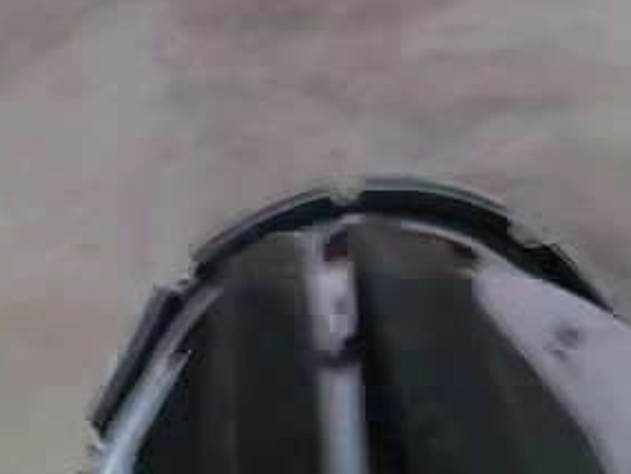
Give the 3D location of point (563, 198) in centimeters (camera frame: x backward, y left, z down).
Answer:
(-17.7, -4.9, -0.8)

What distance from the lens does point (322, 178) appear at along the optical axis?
7.88 inches

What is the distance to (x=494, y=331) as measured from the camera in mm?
78

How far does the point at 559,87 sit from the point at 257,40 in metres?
0.08

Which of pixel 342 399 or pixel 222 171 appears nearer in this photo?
pixel 342 399

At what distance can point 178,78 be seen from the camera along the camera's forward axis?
23.2 cm

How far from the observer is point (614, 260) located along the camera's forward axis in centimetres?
16.7

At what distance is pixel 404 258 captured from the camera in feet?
0.28

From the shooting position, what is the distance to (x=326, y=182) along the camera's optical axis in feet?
0.65

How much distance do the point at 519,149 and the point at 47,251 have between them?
0.12 metres

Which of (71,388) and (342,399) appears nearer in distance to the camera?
(342,399)

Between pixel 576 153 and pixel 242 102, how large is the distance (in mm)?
83

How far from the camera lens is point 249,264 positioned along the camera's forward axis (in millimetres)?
88

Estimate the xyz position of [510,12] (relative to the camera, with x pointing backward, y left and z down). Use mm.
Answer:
(-203, -45, -52)

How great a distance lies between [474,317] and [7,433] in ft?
0.49

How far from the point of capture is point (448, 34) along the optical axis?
0.678 ft

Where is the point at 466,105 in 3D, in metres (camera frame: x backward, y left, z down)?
(-0.196, -0.033, -0.029)

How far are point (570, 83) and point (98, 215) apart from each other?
0.12 m

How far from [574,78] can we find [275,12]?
0.08 metres

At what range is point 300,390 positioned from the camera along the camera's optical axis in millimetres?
71

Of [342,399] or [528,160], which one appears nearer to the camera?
[342,399]
